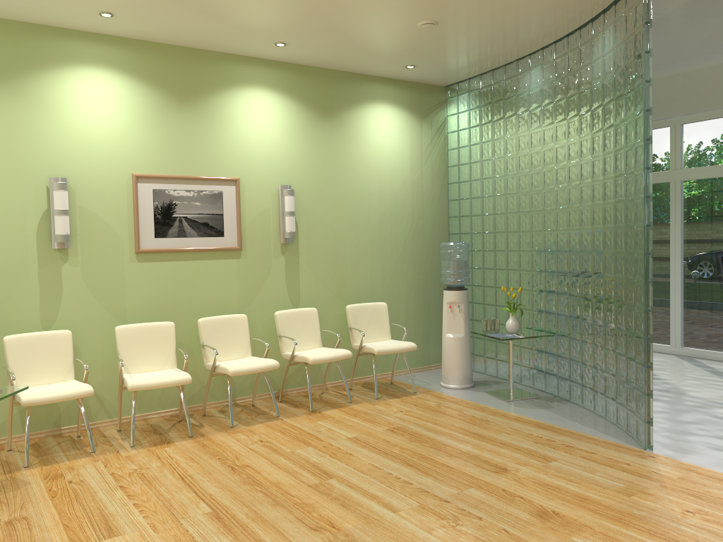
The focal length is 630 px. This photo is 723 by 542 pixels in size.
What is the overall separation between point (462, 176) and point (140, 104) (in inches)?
141

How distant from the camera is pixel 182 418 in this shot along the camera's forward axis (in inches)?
220

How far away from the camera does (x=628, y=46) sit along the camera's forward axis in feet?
15.2

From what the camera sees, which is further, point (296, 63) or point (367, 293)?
point (367, 293)

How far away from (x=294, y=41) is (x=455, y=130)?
7.96 ft

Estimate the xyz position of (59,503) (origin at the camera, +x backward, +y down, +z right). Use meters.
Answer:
(-3.78, 1.41, -1.82)

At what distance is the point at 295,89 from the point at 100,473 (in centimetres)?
399

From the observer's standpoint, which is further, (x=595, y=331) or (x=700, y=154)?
(x=700, y=154)

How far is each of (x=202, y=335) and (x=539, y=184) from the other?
3519mm

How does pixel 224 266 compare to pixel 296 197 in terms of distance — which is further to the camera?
pixel 296 197

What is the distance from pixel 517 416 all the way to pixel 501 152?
2826 mm

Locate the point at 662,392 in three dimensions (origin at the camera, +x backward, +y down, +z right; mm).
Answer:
(-6079, 1182, 2923)

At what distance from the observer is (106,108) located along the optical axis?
5.34m

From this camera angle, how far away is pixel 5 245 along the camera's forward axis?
4.95m

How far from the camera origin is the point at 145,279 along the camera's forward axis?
556cm

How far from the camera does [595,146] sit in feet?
17.3

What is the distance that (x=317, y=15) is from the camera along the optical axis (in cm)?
499

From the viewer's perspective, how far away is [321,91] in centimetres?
650

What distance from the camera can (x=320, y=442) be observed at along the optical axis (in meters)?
4.81

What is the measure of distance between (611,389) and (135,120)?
183 inches

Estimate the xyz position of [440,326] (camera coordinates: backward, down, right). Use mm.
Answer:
(-7486, 663, 941)

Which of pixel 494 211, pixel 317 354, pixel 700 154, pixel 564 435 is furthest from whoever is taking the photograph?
pixel 700 154

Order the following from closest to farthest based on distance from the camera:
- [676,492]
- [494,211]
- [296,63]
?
[676,492], [296,63], [494,211]
